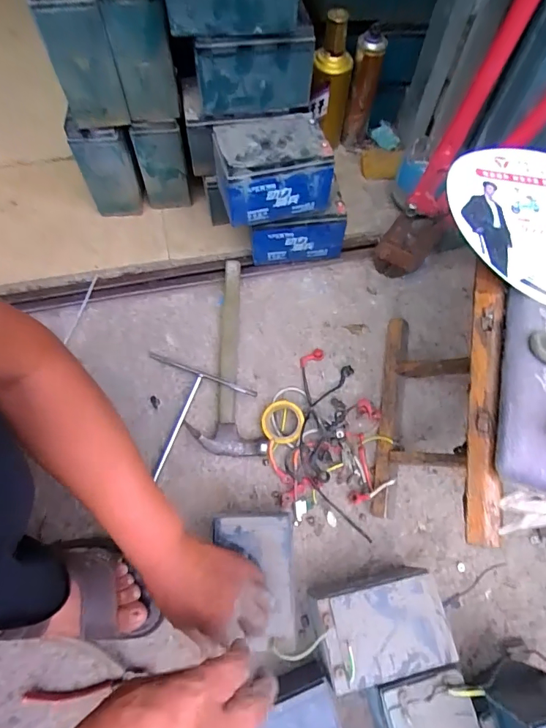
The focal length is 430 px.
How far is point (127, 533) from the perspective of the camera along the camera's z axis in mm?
422

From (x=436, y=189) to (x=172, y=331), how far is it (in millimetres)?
450

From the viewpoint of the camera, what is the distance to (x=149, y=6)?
19.99 inches

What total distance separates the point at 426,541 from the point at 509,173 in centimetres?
50.1

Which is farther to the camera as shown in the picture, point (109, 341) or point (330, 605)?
point (109, 341)

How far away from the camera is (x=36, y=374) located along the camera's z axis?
34.7 centimetres

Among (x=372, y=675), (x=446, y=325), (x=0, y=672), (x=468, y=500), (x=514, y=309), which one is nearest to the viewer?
(x=468, y=500)

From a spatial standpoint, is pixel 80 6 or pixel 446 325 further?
pixel 446 325

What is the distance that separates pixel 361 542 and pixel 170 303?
477 millimetres

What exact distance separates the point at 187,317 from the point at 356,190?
1.332 ft

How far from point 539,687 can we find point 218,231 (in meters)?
0.776

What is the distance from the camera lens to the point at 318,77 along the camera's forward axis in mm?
731

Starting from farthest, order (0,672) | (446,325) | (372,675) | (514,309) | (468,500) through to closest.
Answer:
1. (446,325)
2. (0,672)
3. (372,675)
4. (514,309)
5. (468,500)

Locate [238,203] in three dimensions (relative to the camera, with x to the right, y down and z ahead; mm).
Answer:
(-47, -224, 598)

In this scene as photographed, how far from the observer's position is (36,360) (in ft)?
1.139

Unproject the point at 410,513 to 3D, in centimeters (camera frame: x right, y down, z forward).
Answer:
(20.9, 22.7, 64.0)

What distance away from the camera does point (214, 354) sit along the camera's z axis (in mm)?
686

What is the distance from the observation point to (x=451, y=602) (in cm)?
59.2

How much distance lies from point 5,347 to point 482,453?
0.404m

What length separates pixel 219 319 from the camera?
0.708 m

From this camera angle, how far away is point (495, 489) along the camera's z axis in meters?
0.367

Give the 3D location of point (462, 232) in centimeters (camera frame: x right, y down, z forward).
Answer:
(18.8, -13.0, 41.8)

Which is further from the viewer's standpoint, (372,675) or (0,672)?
(0,672)
